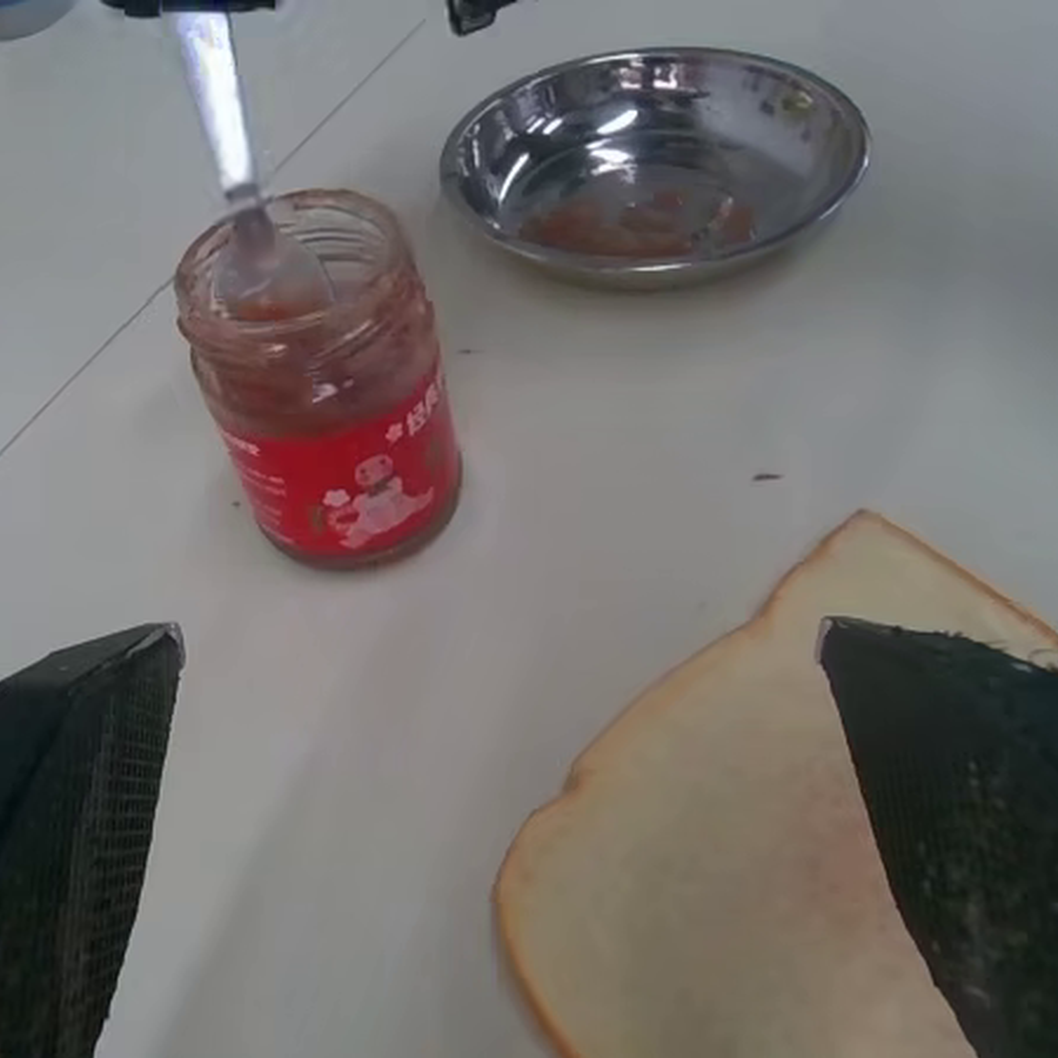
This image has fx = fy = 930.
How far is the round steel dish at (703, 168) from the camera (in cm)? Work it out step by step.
Real size ≈ 13.8 cm
Edges: (440, 168), (864, 168)
Size in the image = 864 - 440 = 424 px
Depth = focal length * real size / size in the image = 930 * 13.8 / 424 = 30.3 cm
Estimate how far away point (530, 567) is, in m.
0.239
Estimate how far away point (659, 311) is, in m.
0.293
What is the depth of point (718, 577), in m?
0.227
